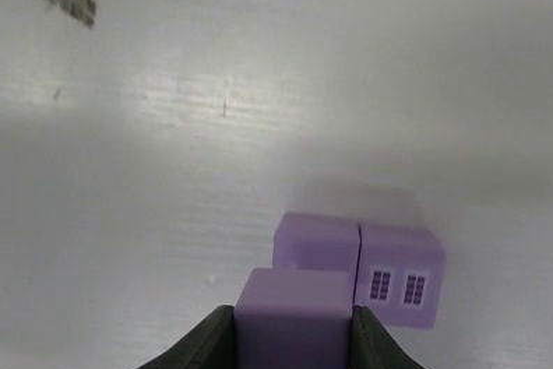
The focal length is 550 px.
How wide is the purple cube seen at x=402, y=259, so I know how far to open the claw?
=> 2.9cm
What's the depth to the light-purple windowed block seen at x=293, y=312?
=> 13.3cm
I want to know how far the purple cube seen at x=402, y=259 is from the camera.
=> 19.0cm
